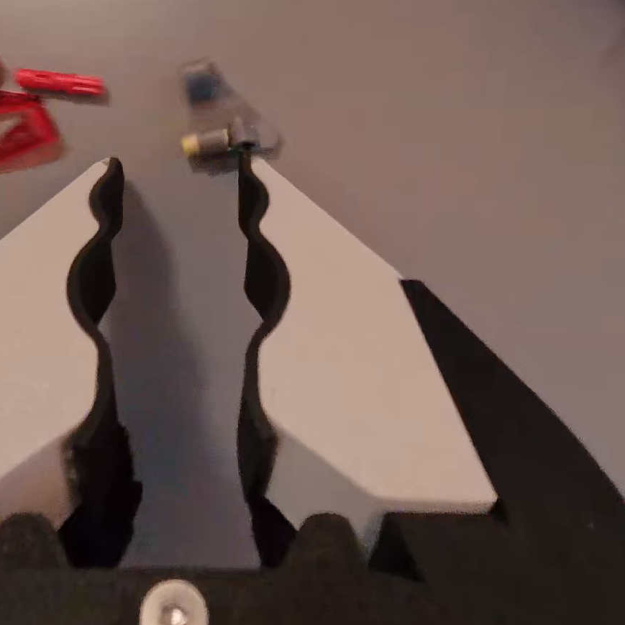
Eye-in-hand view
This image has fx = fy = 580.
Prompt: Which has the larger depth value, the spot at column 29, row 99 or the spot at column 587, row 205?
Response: Looks like the spot at column 587, row 205.

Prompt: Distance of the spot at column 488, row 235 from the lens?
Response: I'd say 6.6 inches.

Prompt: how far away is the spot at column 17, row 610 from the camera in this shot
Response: Somewhere near 2.0 inches.

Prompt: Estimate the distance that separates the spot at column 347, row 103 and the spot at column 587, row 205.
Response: Around 2.7 inches, point to point.

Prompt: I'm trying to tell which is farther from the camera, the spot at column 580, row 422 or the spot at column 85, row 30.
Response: The farther one is the spot at column 580, row 422.

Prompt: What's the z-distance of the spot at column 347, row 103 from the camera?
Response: Roughly 6.1 inches.

